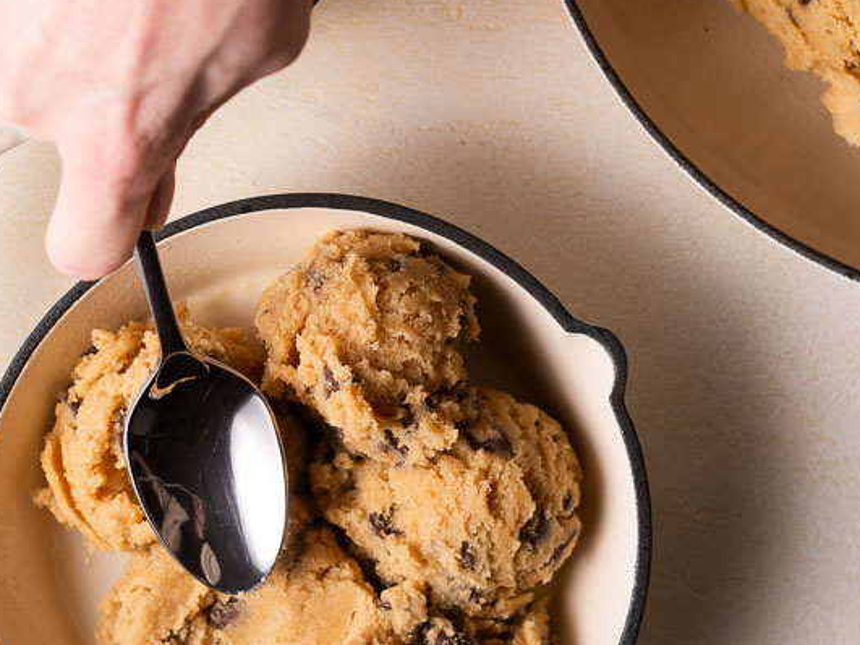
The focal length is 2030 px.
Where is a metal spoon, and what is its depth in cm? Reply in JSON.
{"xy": [204, 456], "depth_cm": 48.5}
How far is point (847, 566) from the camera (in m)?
0.539
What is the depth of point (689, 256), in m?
0.530
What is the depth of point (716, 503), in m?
0.538
